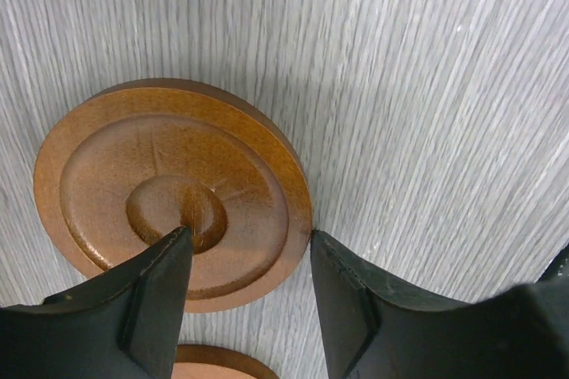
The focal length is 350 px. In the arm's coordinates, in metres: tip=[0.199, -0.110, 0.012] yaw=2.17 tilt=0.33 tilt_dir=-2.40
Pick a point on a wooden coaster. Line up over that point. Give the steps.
Wooden coaster: at (165, 157)
Where the gripper would land: (250, 235)
Gap right in the image ~ -0.029 m
Gap up in the image ~ 0.041 m
Image right, in the arm's axes = (cos(yaw), sin(yaw)) = (cos(2.17), sin(2.17)) = (-0.564, 0.826)
Image up, in the arm's axes = (-sin(yaw), cos(yaw)) = (-0.826, -0.564)
Move = gap right * image right + gap up * image up = -0.029 * (-0.564, 0.826) + 0.041 * (-0.826, -0.564) = (-0.018, -0.047) m
Target = tip + move = (0.199, -0.110) + (-0.018, -0.047) = (0.181, -0.157) m
Length of the move = sqrt((-0.018)**2 + (-0.047)**2) = 0.050 m
Lined up to begin with (within 0.02 m)? 0.050 >= 0.02, so no
